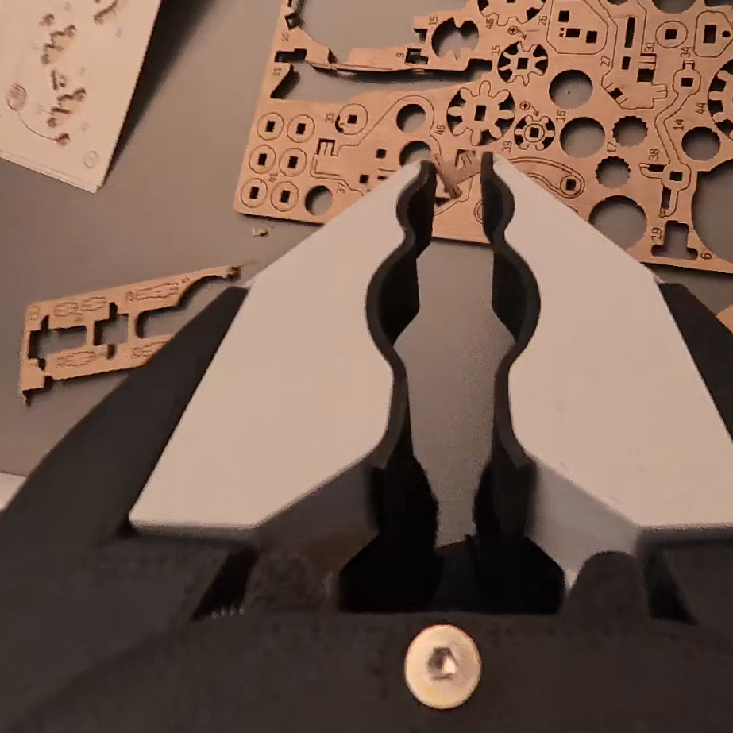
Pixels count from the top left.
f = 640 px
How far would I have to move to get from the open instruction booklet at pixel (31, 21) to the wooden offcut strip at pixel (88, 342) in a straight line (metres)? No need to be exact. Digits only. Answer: 0.14
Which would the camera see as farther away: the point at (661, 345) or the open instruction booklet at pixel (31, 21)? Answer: open instruction booklet at pixel (31, 21)
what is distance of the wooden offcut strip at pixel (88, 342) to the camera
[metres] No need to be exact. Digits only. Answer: 0.24
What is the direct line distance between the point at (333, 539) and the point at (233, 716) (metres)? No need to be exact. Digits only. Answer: 0.02
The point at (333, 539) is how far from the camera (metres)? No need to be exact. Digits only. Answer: 0.08
